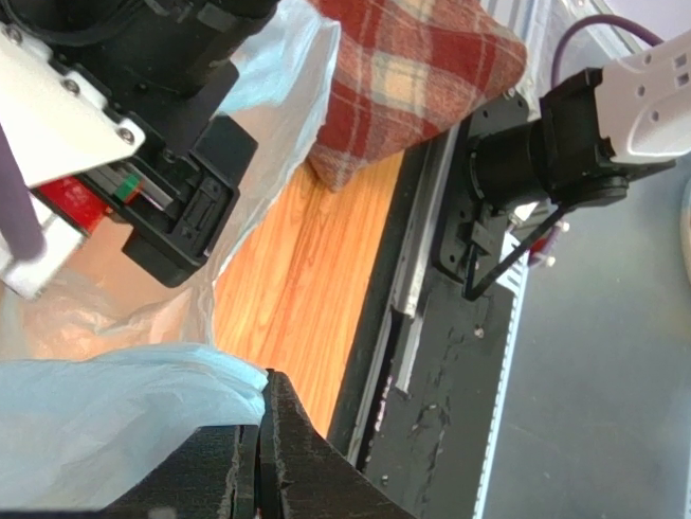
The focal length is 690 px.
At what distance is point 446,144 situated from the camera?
1.856 feet

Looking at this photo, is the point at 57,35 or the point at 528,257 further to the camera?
the point at 528,257

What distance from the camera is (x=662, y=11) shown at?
80.5 centimetres

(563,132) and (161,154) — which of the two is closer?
(161,154)

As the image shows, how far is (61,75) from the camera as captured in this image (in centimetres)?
18.8

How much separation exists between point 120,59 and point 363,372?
1.067 ft

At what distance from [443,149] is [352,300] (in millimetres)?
157

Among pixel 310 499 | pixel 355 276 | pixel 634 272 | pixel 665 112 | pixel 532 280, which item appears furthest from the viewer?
pixel 634 272

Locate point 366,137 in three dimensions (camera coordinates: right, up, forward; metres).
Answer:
(0.012, 0.080, 0.464)

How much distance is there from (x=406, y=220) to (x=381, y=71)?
4.39 inches

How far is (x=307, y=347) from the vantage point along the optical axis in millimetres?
450

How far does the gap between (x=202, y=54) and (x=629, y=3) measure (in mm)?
728

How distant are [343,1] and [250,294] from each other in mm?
218

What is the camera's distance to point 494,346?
57.5cm

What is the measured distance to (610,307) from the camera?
2.338ft

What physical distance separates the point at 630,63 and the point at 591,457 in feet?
1.179

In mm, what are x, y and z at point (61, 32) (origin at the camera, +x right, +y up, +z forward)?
(-82, 65, 193)

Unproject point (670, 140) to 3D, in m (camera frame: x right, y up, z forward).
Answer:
(0.197, 0.072, 0.452)

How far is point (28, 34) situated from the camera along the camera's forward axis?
186 millimetres

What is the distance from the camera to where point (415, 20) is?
0.529 m

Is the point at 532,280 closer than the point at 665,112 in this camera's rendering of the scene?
No

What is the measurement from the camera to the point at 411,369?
511mm

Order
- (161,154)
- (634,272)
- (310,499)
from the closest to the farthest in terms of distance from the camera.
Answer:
(310,499) < (161,154) < (634,272)
